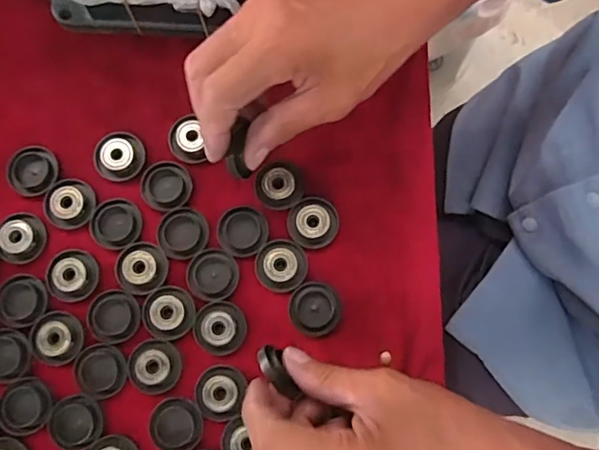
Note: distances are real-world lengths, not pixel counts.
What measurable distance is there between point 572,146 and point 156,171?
0.920ft

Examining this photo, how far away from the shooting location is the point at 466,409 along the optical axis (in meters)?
0.28

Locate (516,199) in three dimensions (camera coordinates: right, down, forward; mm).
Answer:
(174, -20, 434)

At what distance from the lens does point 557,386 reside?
16.36 inches

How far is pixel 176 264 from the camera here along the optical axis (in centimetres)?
35.2

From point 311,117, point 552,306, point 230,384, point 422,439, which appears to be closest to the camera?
point 422,439

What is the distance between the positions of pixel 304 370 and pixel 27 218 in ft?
0.69

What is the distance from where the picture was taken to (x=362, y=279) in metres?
0.36

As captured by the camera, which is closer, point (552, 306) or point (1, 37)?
point (1, 37)

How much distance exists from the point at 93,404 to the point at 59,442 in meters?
0.03

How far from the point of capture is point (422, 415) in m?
0.26

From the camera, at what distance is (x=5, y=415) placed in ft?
1.09

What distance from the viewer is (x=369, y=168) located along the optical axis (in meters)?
0.37

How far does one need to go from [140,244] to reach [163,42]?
0.14m

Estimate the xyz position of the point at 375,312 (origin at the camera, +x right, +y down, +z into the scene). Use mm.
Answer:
(49, 57, 351)

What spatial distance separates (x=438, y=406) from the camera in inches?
10.65

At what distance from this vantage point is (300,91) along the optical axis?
0.29 metres

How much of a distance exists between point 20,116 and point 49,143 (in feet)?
0.10

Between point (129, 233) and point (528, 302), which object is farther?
point (528, 302)

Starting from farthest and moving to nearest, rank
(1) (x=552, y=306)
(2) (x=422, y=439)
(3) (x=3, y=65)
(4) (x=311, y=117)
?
(1) (x=552, y=306) → (3) (x=3, y=65) → (4) (x=311, y=117) → (2) (x=422, y=439)

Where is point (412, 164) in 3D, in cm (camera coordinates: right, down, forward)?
(7.8, -4.2, 37.6)

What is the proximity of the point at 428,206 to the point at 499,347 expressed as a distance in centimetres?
13.2

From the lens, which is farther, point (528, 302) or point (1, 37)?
point (528, 302)
